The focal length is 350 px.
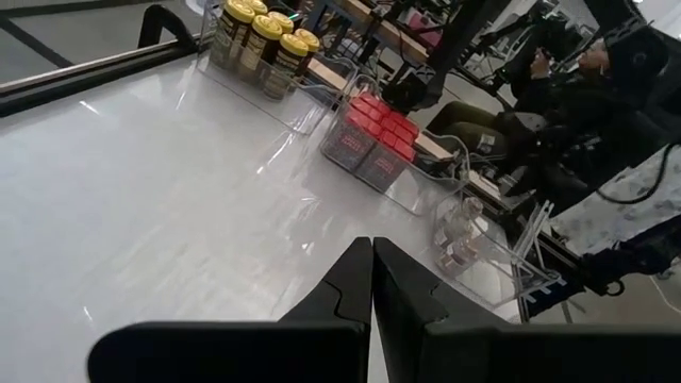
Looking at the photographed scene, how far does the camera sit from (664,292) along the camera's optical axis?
3296 millimetres

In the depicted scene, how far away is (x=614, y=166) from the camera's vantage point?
0.484 meters

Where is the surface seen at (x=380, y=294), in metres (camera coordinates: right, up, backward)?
(0.009, -0.025, -0.086)

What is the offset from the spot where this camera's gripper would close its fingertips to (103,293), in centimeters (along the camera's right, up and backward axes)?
(-21.5, -6.6, -18.3)

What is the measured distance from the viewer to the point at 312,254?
1.433ft

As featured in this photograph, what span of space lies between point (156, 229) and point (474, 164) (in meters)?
0.587

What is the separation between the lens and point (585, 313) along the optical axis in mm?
2371

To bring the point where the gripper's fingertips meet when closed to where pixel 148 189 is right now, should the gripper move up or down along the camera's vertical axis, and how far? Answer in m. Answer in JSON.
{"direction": "up", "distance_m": 0.024}

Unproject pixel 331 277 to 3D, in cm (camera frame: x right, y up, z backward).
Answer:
(-0.2, -1.8, -7.6)

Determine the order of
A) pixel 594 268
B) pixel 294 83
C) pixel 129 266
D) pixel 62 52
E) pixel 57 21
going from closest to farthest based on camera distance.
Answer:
1. pixel 129 266
2. pixel 294 83
3. pixel 594 268
4. pixel 62 52
5. pixel 57 21

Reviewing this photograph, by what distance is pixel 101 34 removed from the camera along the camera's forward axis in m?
1.838

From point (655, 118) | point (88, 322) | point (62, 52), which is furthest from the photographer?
point (62, 52)

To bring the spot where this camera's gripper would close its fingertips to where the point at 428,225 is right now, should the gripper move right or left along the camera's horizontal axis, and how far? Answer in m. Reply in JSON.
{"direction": "right", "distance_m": 0.143}

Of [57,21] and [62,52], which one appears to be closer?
[62,52]

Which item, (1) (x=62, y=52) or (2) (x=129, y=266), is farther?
(1) (x=62, y=52)

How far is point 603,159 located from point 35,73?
6.536 ft

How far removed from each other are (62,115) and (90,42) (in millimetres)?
1829

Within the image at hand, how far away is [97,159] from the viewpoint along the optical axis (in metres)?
0.371

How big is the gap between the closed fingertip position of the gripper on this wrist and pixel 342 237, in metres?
0.377

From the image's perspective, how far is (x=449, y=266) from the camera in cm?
54.4

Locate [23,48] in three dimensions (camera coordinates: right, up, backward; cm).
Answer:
(-141.3, 64.7, -151.5)

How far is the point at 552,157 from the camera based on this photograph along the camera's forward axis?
1.752 feet

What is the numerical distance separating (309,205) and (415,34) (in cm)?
144.6

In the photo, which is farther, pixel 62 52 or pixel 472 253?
pixel 62 52

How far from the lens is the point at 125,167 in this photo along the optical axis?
1.253ft

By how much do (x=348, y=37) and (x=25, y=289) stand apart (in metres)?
2.695

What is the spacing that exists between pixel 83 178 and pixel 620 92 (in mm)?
659
